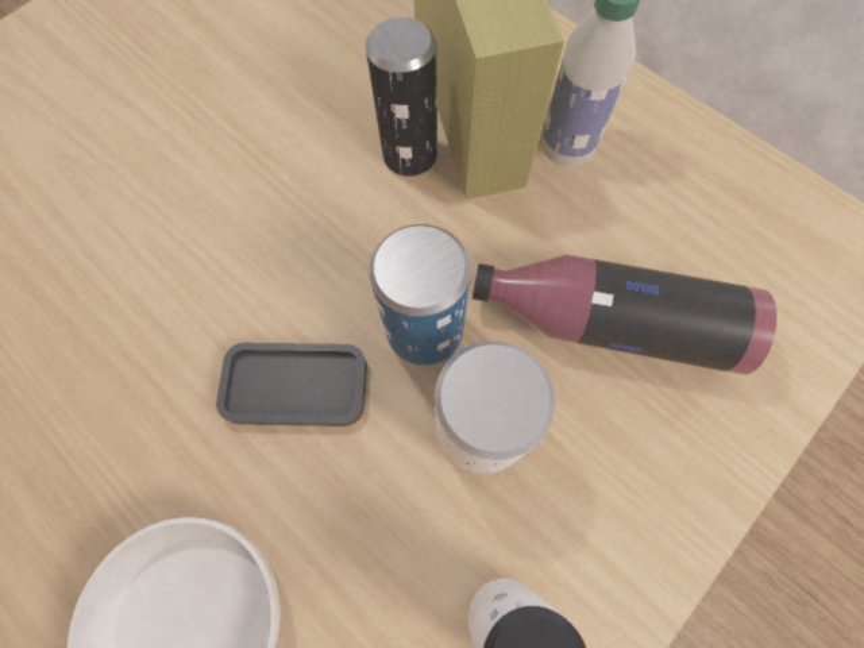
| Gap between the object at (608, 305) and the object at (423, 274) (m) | 0.008 |
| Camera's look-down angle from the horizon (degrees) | 70 |
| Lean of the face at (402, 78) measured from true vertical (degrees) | 0 |
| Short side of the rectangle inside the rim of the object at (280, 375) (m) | 0.052 |
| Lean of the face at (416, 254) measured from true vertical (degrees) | 90 |
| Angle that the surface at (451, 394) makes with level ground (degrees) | 0 |
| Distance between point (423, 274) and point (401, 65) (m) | 0.163 |
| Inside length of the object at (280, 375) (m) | 0.103 |
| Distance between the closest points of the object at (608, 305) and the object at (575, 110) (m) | 0.118 |
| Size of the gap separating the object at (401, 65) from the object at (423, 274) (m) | 0.120 |
